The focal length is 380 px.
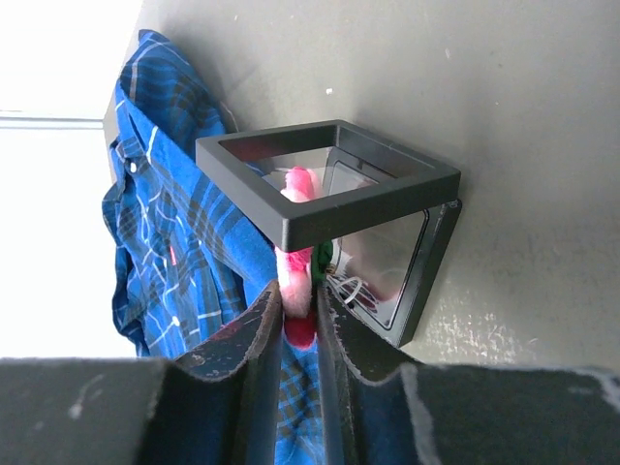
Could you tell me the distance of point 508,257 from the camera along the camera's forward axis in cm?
12.4

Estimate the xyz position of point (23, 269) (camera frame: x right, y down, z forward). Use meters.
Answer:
(-0.597, 0.071, 0.782)

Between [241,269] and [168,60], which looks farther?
[168,60]

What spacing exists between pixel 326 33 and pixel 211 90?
15.3 centimetres

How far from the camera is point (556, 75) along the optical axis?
10.5 cm

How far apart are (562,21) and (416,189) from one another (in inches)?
2.31

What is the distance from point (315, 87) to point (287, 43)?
0.125ft

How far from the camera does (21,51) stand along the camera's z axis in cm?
54.7

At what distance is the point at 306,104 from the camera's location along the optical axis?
203 millimetres

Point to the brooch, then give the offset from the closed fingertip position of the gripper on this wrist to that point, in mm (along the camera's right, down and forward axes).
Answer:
[293,276], offset (-2, -6, -21)

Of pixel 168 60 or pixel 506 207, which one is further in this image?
pixel 168 60

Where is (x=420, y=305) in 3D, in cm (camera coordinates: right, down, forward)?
(4.5, 2.9, 15.5)

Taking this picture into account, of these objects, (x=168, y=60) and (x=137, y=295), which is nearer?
(x=168, y=60)

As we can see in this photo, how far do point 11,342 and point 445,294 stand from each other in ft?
3.043

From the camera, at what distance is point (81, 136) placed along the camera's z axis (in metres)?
0.848

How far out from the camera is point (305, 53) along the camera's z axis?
7.77 inches

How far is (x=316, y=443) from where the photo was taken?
8.56 inches

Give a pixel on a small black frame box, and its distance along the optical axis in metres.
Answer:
(368, 207), 0.114 metres

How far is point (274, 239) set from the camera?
10.6 centimetres
